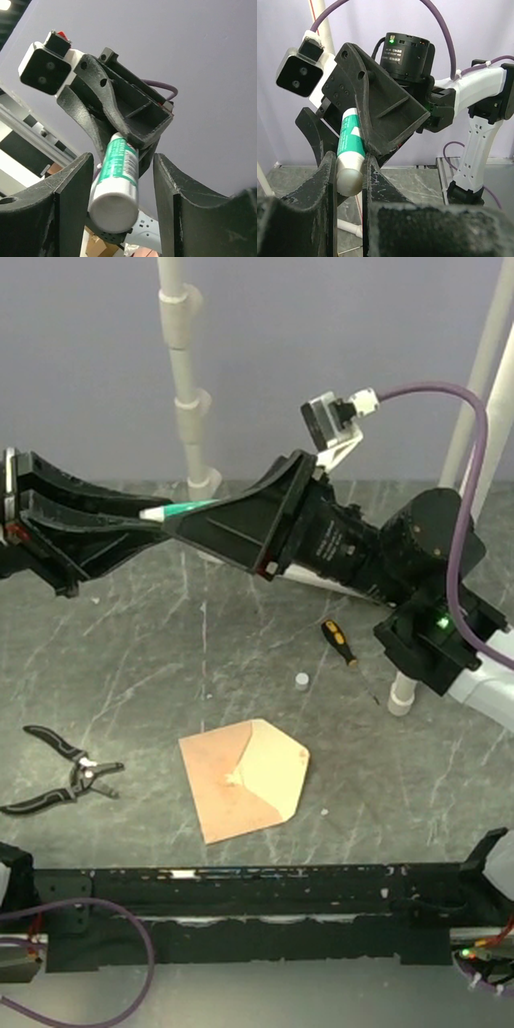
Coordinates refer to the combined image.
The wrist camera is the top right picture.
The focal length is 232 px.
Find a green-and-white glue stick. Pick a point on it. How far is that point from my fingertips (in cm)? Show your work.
Where the fingertips would meet: pixel (353, 157), depth ~ 14.9 cm
Green-and-white glue stick: pixel (350, 145), depth ~ 14.3 cm
Ahead = object depth - fingertip depth = 14.3 - 14.9 = -0.6 cm
Right of the fingertips ~ -0.2 cm
Down from the fingertips ~ -0.8 cm
Total distance = sqrt(ahead**2 + right**2 + down**2) = sqrt((-0.6)**2 + (-0.2)**2 + (-0.8)**2) = 1.0 cm
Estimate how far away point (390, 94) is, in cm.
19.9
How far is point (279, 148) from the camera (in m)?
1.037
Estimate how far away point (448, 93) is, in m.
0.338
